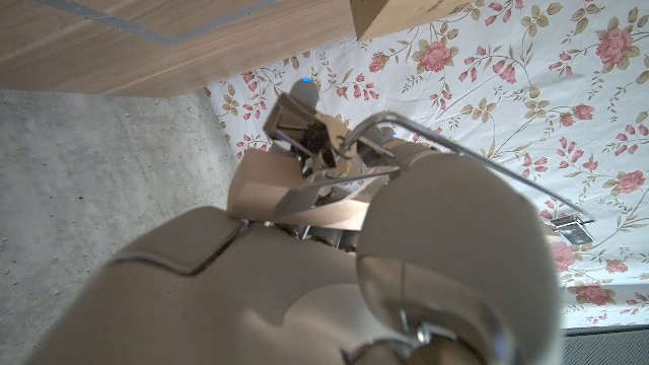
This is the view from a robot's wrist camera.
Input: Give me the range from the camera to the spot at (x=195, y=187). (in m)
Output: 0.598 m.
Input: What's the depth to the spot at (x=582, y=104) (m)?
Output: 0.483 m.
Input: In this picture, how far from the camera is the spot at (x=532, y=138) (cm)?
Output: 51.8 cm.
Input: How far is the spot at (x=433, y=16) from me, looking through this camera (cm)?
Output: 27.4 cm.
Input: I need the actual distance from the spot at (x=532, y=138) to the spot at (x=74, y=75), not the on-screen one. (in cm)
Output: 85.1 cm.
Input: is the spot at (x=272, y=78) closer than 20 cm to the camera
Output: No.
